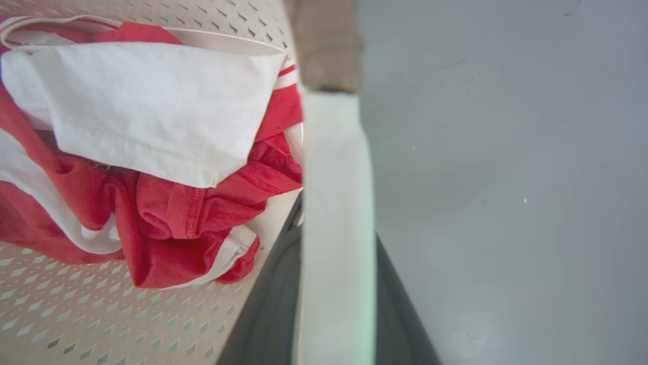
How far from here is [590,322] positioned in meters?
0.213

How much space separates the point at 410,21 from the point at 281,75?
97 millimetres

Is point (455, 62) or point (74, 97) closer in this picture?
point (74, 97)

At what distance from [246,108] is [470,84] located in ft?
0.525

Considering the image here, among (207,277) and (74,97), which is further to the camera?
(207,277)

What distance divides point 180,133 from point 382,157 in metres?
0.148

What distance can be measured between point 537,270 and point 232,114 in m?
0.282

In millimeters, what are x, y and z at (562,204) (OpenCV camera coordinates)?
(194, 21, 193)

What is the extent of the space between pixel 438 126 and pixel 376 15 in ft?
0.301

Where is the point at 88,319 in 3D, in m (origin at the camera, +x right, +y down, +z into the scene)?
(-0.170, 0.103, 0.175)

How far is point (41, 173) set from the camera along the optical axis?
147 millimetres

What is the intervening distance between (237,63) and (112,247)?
0.163 meters

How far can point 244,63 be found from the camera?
16.5 cm

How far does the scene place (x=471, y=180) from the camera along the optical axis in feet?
0.645

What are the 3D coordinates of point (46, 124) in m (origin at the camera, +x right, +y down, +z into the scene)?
(-0.158, -0.031, 0.137)

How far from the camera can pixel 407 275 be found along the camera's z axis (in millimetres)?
228

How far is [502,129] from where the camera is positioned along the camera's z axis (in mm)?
183

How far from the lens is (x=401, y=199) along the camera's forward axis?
209mm

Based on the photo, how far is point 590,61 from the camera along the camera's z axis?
6.40 inches

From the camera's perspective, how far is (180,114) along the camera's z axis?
16.2 centimetres
